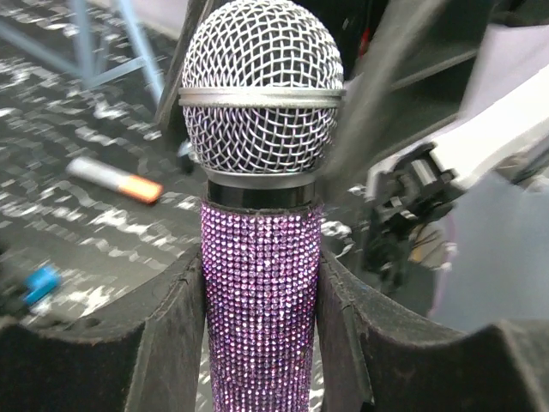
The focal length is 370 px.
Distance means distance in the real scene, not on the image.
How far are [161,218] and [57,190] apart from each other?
0.437 ft

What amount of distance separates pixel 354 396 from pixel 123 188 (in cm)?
45.1

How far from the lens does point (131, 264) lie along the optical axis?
0.432m

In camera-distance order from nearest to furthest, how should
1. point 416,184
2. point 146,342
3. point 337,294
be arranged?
point 146,342 < point 337,294 < point 416,184

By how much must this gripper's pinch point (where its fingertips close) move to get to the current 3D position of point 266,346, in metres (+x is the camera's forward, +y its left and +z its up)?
(-0.032, -0.003, -0.025)

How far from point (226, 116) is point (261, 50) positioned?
18mm

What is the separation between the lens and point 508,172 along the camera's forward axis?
756 mm

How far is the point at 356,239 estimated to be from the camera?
1.806ft

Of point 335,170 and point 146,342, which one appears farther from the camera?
point 335,170

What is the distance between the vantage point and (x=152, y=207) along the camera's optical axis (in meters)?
0.483

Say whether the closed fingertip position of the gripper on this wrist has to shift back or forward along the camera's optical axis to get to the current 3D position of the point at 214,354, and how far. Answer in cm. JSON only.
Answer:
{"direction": "back", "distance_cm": 2.2}

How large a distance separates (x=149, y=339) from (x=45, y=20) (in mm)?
751

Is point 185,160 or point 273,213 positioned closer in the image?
point 273,213

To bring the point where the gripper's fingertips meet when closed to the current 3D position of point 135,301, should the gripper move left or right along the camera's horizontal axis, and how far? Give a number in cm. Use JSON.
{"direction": "left", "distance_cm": 2.8}

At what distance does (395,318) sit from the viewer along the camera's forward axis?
3.04 inches

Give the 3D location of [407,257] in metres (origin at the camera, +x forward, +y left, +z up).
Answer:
(0.544, -0.194, -0.075)

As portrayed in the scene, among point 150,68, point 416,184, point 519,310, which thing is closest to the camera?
point 150,68

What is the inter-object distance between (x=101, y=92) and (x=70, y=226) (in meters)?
0.242

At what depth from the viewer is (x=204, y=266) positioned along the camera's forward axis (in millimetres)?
123

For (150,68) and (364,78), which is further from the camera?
(150,68)

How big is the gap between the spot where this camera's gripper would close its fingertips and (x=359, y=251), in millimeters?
416

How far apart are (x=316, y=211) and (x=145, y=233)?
38.8 cm

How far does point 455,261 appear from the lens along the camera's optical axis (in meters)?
0.581

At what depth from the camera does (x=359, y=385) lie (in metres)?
0.076

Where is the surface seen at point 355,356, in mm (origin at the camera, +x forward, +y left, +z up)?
(79, -17, -32)

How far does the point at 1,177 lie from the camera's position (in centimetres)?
44.5

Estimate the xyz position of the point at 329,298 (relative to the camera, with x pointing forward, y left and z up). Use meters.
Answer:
(0.107, -0.016, -0.027)
